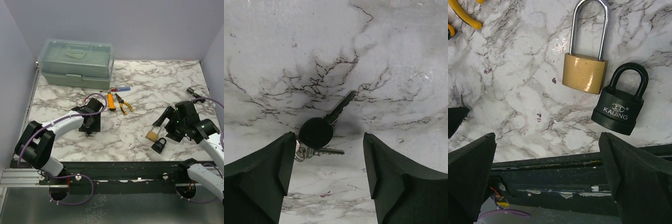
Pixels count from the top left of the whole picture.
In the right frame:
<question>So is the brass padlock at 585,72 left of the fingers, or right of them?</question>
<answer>right</answer>
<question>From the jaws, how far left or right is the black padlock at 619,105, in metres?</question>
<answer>0.085 metres right</answer>
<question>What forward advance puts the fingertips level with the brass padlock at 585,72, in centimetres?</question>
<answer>11.2 centimetres</answer>
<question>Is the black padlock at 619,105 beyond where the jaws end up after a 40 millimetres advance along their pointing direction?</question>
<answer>yes</answer>
